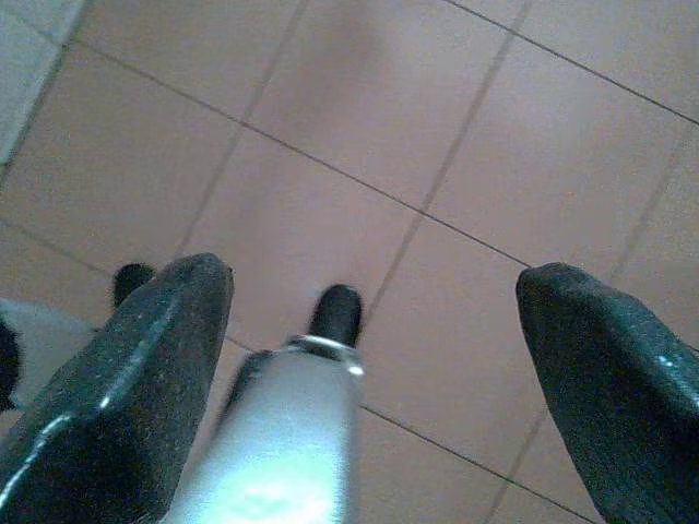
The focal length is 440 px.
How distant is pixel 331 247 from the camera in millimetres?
679

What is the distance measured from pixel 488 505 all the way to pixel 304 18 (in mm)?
802

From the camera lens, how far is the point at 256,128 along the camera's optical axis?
0.677 meters

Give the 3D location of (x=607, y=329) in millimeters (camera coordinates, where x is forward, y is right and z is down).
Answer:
(67, 39, 11)

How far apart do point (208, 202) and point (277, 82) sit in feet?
0.698

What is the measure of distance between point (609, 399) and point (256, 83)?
2.289 ft

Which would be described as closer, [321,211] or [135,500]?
[135,500]

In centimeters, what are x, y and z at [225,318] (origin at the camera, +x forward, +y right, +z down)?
(9.8, -2.7, 1.4)

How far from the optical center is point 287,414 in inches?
7.54

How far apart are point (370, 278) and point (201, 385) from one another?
0.599 m

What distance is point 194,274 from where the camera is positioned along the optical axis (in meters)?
0.080

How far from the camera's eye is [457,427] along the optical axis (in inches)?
26.61

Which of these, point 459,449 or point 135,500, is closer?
point 135,500

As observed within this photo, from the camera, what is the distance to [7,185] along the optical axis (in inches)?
27.29

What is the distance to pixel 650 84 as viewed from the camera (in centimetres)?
66.4

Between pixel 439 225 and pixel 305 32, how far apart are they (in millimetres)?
359

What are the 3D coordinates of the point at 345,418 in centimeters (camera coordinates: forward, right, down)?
(20.2, -0.2, 7.4)

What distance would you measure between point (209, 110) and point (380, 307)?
1.315ft

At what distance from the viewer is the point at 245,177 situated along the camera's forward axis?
26.73 inches

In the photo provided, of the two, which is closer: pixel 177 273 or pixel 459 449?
pixel 177 273

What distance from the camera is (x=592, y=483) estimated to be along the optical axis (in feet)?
0.237
